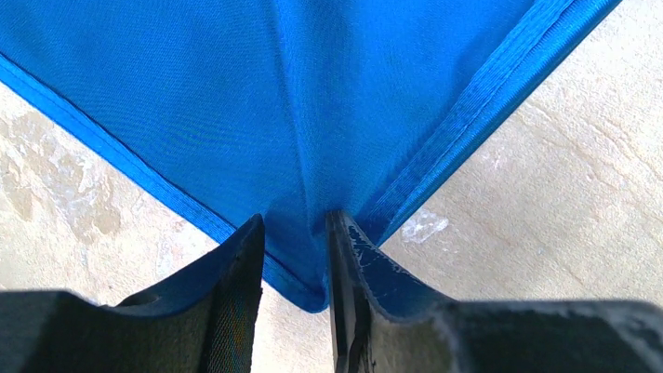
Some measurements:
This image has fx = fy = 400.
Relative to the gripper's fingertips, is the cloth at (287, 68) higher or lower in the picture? The cloth at (287, 68) is higher in the picture.
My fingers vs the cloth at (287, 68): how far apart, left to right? That's 0.004 metres to the left.
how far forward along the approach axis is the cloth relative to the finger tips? 0.031 metres from the fingertips.
